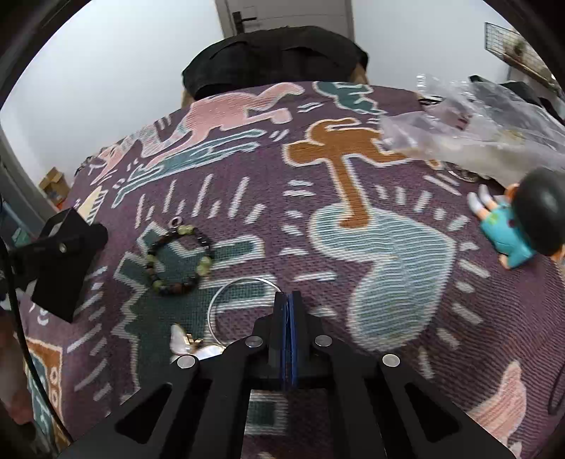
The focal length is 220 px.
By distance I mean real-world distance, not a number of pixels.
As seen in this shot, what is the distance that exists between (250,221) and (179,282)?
74mm

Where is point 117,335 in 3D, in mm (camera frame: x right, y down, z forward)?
(-138, 75, 126)

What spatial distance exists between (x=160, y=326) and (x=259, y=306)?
0.08 metres

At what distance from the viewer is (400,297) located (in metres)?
0.12

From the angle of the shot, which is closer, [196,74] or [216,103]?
[216,103]

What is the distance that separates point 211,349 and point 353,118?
31.5 centimetres

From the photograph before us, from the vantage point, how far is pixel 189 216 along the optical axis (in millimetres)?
189

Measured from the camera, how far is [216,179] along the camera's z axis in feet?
0.70

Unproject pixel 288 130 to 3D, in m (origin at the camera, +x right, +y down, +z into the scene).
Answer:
(0.004, -0.145, 0.254)

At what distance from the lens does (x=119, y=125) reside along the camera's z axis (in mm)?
1178

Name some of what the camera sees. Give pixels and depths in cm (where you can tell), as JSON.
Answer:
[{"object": "white butterfly charm", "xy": [180, 340], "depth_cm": 11.6}, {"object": "thin silver hoop", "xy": [244, 278]}, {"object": "bracelet", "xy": [183, 230]}]

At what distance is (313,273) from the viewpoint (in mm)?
139

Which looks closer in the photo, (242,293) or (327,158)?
(242,293)

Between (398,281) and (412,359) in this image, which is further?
(398,281)

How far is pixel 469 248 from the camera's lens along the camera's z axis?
0.419 ft

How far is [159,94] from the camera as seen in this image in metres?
1.12

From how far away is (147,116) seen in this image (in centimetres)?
122.3

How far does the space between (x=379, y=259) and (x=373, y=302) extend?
31 mm
